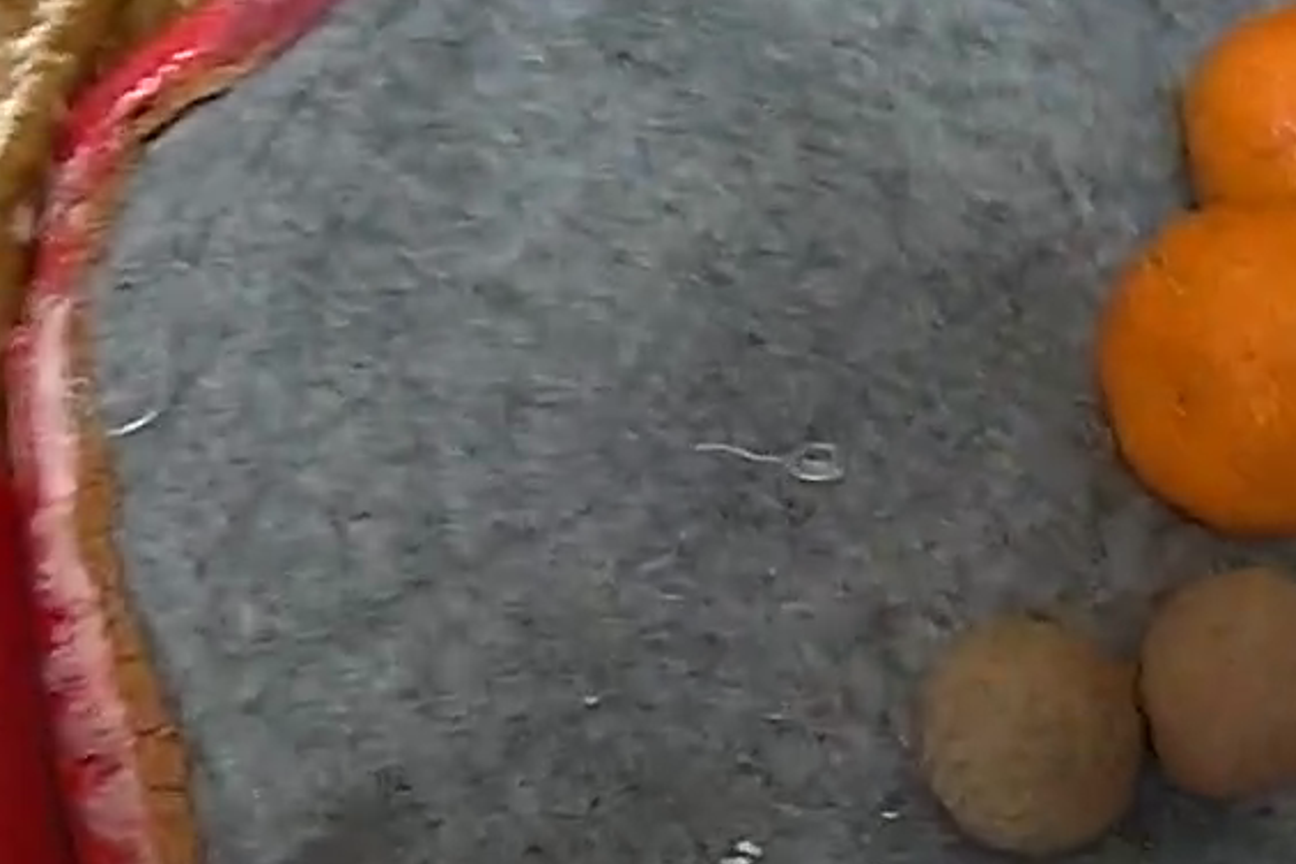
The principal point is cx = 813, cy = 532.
**What is the position of the tangerine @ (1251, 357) in meters, measured from the camera along the axes x right, y down, z forward?**
[0.050, -0.014, 0.136]

